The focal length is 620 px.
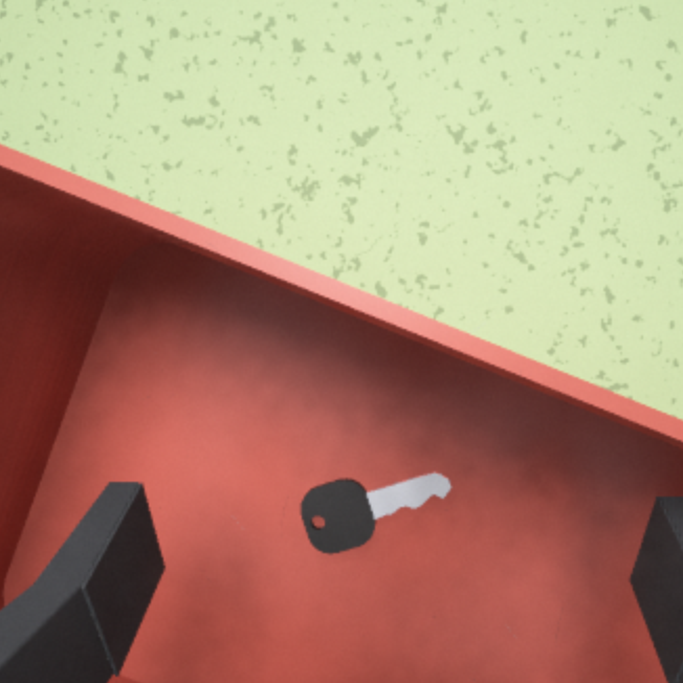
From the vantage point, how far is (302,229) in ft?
0.586

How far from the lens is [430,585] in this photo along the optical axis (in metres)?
0.169

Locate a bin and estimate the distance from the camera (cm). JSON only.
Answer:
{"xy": [290, 679], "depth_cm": 17.4}

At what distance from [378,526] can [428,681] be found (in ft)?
0.157

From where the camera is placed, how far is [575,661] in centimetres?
16.4

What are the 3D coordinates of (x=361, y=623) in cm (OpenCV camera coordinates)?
(0.6, 8.1, 17.2)

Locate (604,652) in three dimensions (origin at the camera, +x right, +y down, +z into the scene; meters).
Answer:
(0.075, 0.089, 0.163)

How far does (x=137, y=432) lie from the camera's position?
0.592ft

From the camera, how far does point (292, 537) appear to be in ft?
0.572

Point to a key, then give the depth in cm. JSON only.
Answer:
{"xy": [361, 508], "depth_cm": 16.9}

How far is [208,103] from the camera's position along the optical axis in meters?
0.182

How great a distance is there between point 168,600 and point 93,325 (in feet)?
0.265

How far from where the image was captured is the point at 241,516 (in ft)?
0.579

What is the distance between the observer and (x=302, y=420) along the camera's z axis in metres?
0.175
